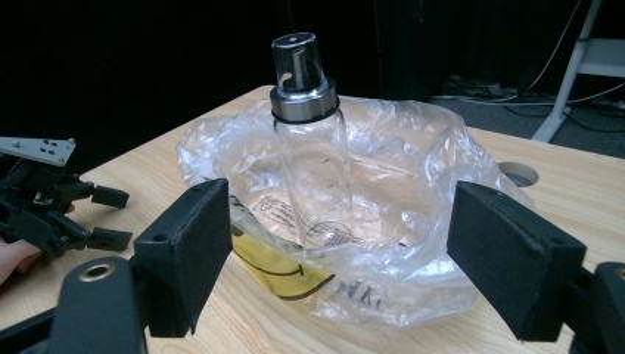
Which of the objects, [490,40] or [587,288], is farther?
[490,40]

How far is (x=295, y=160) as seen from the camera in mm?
249

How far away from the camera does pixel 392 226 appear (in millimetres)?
333

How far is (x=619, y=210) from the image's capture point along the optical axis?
1.027 ft

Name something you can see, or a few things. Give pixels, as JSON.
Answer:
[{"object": "crumpled transparent plastic bag", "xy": [411, 192]}]

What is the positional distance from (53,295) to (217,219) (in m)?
0.359

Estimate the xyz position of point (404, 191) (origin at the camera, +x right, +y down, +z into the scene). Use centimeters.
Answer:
(10.9, 1.7, 37.7)

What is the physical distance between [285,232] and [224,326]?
0.114 m

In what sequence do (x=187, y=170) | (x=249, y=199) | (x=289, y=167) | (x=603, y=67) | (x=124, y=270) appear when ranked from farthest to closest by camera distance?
(x=603, y=67) > (x=249, y=199) > (x=187, y=170) > (x=289, y=167) > (x=124, y=270)

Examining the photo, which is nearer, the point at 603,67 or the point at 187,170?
the point at 187,170

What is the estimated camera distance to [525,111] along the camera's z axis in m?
1.668

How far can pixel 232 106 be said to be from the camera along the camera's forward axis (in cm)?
67.2

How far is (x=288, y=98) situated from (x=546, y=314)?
0.626 ft

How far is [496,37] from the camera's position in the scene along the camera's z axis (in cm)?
174.9

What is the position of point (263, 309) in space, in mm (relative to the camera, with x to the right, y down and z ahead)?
(-43, 117, 282)

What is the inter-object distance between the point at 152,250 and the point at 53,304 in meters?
0.361

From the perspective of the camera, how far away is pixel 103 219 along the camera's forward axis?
1.390 ft

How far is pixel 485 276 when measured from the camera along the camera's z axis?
0.273 feet
